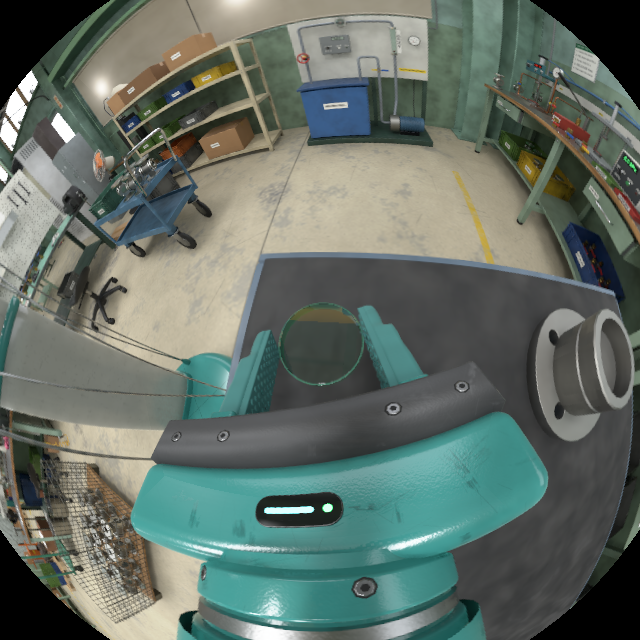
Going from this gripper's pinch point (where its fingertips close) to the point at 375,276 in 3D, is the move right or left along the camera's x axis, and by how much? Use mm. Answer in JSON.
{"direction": "right", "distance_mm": 50}

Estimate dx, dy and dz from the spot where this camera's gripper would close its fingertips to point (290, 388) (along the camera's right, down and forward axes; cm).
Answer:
(-2.1, 4.4, 1.7)

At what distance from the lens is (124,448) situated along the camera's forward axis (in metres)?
1.024

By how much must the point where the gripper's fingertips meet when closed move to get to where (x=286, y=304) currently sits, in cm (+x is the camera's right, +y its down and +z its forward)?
(-2.7, -2.1, 4.5)

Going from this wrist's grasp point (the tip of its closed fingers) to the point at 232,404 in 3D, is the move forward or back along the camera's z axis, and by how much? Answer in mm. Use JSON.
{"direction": "back", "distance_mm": 62}

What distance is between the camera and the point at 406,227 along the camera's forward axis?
1.268 m

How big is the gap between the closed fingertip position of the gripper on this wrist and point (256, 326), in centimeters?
6.8

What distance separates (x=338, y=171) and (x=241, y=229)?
911mm

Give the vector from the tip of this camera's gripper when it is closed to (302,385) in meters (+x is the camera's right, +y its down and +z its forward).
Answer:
(-0.011, 0.042, 0.016)

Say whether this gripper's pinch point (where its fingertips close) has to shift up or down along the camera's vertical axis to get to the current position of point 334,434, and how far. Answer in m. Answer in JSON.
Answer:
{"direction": "down", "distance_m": 0.021}

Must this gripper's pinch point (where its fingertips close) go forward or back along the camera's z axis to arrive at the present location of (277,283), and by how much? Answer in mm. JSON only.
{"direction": "forward", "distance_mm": 55}

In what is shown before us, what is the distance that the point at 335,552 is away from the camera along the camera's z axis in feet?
0.087

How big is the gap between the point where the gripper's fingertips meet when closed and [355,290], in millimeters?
59

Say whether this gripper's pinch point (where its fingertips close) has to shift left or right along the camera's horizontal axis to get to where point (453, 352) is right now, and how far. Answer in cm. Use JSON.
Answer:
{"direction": "right", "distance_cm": 10.5}

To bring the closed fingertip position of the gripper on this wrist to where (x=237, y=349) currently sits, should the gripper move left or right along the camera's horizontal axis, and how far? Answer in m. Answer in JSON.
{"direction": "left", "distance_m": 0.071}

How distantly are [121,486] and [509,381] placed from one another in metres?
2.134

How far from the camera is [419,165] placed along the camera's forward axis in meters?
1.511

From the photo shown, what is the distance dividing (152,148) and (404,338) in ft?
11.133

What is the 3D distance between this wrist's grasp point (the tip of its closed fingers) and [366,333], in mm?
39

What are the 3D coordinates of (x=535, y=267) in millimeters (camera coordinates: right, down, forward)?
(1409, -343, 1010)
